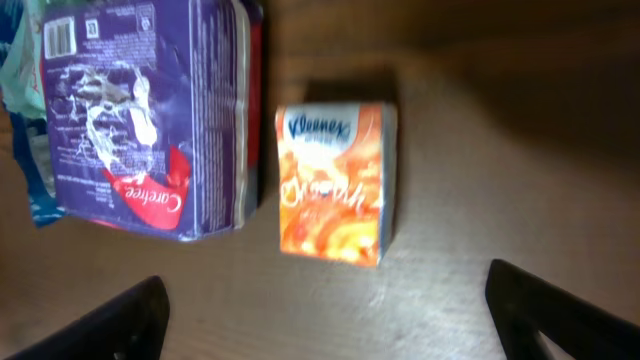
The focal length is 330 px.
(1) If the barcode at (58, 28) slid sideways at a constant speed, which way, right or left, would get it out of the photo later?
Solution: right
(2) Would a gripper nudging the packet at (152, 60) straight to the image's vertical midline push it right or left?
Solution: right
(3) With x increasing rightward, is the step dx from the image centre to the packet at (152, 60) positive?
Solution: no
